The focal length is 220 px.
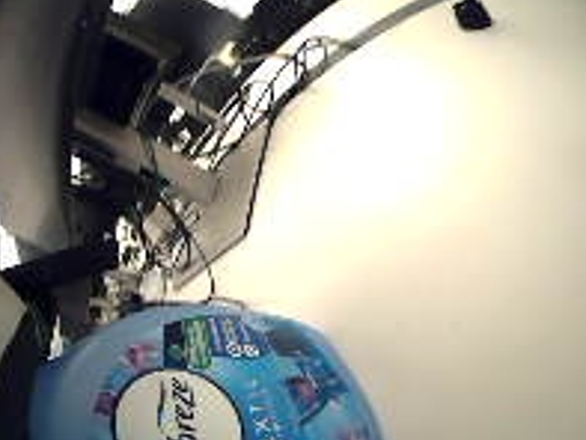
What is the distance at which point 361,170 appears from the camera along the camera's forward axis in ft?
0.527

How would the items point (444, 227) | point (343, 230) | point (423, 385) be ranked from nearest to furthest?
1. point (423, 385)
2. point (444, 227)
3. point (343, 230)

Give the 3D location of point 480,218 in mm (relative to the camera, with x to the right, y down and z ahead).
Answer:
(87, -4, 85)

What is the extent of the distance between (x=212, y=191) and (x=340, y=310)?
287mm

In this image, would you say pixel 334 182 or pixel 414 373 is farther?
pixel 334 182

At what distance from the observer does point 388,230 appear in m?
0.123

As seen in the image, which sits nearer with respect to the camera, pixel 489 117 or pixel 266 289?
pixel 489 117

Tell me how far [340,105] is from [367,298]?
198mm

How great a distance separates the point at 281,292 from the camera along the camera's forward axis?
0.164 meters

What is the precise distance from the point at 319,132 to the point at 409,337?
0.203 meters

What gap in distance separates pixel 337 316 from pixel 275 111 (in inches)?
12.15

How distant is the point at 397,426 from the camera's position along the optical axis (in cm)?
6.7

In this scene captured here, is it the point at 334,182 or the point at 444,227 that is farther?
the point at 334,182

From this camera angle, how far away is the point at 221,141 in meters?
0.451

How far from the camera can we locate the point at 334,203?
16.5cm

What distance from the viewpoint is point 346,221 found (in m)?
0.149

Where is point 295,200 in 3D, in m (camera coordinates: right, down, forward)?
(0.002, -0.017, 0.200)

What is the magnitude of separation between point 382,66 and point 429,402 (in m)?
0.281

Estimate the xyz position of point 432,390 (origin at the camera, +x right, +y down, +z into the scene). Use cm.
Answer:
(5.9, 7.0, 6.5)

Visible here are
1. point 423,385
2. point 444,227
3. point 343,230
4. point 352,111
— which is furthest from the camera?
point 352,111

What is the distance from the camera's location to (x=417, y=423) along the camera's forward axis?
6.1 cm

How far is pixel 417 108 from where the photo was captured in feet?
0.475

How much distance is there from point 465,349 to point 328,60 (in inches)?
15.06
